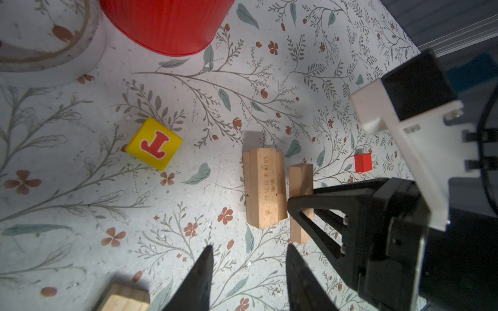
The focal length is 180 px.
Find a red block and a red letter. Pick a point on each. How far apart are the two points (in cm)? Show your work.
Red block: at (362, 159), depth ≈ 31.4 cm
Red letter: at (161, 138), depth ≈ 13.7 cm
Gap in the image plane ≈ 27.1 cm
Depth gap = 31.4 - 13.7 = 17.7 cm
Straight-line distance = sqrt(gap in the image plane^2 + depth gap^2) = sqrt(27.1^2 + 17.7^2) = 32.4 cm
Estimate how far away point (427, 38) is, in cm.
54.3
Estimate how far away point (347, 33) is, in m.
0.323
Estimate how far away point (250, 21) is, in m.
0.208
